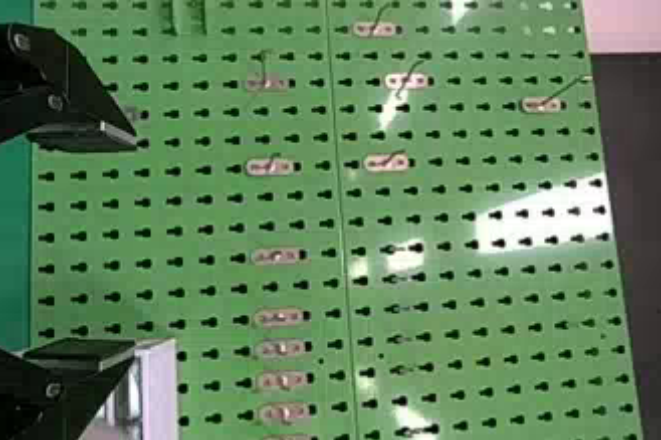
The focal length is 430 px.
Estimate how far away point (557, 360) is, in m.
0.735
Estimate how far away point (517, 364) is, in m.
0.727
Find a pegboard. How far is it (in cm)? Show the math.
Location: (451, 280)
Opposite edges: (35, 241), (613, 241)
Span in pixels = 613 - 35 = 578 px
Physical span ≈ 98.4 cm
Depth = focal length · physical span / span in pixels = 430 · 98.4 / 578 = 73.2 cm
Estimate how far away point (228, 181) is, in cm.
71.7
